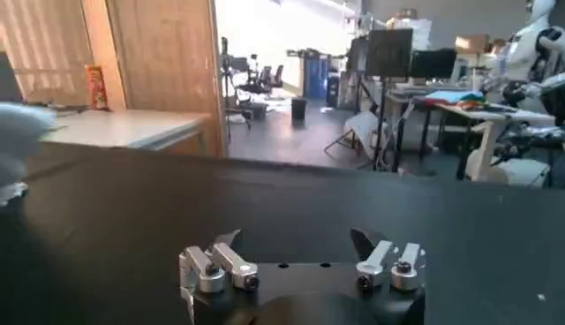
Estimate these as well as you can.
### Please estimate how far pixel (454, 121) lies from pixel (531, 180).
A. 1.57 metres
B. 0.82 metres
A. 1.57 metres

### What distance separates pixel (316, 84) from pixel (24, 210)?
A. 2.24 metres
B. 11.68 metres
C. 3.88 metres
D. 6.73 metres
D. 6.73 metres

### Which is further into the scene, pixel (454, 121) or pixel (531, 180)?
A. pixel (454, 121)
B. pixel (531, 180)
A. pixel (454, 121)

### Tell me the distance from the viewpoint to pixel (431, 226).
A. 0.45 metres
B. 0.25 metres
A. 0.45 metres

